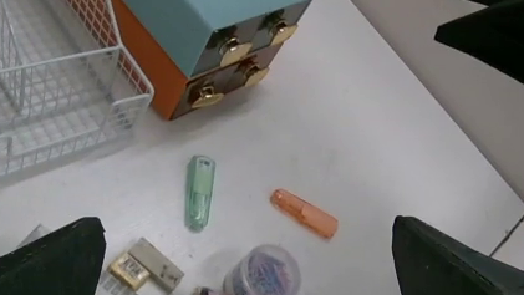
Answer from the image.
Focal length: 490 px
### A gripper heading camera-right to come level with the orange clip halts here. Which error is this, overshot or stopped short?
Stopped short.

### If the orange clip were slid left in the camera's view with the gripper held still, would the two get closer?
Yes.

